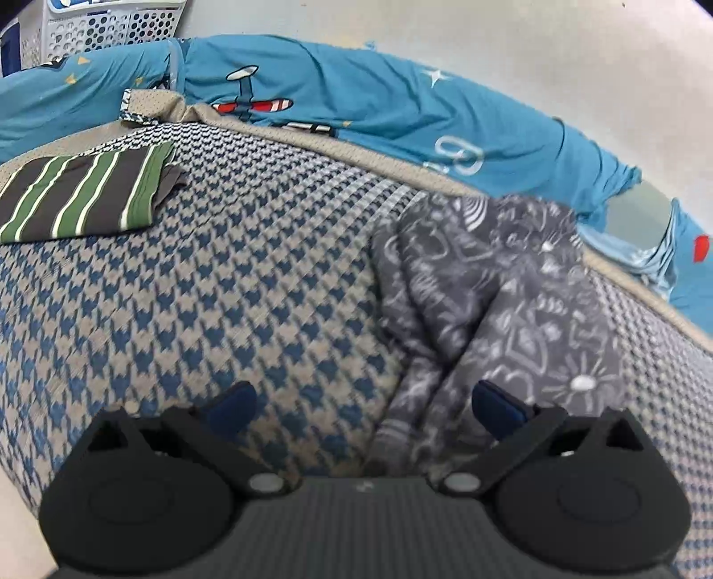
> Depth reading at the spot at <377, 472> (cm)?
14.4 cm
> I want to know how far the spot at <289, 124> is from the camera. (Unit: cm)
45.9 cm
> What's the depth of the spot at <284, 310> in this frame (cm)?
23.0 cm
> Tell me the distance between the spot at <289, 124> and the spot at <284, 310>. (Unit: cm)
37.6 cm
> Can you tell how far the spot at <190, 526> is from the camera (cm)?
4.4 cm
